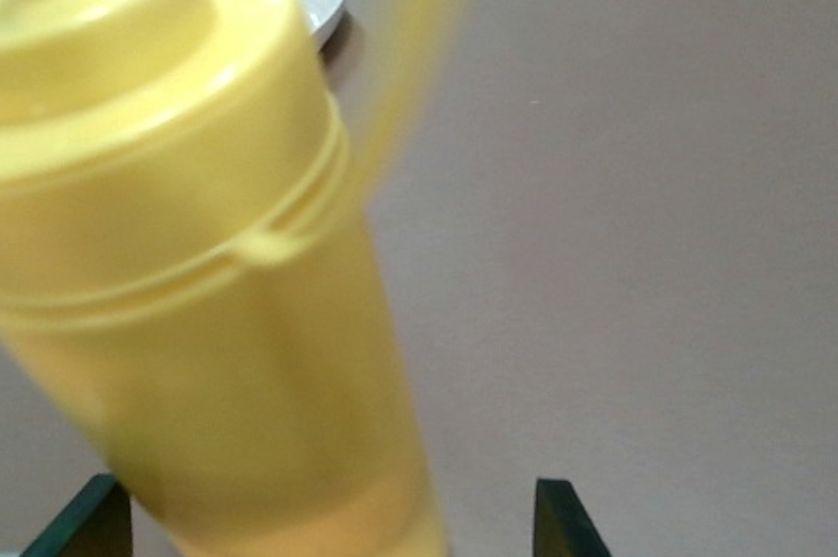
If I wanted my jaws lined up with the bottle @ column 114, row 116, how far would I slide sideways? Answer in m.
left: 0.020
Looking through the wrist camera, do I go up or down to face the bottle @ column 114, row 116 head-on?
up
